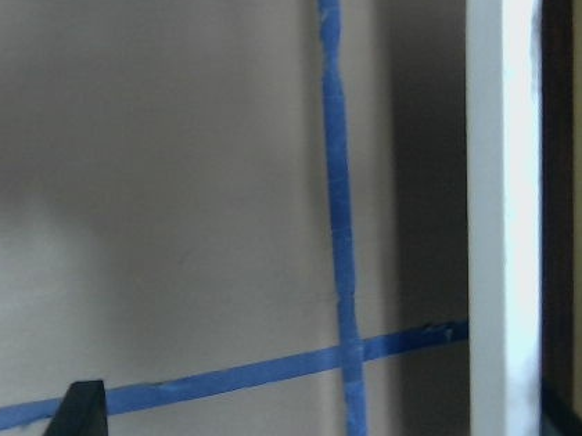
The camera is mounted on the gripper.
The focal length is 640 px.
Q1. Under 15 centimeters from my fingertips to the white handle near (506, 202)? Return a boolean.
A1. true

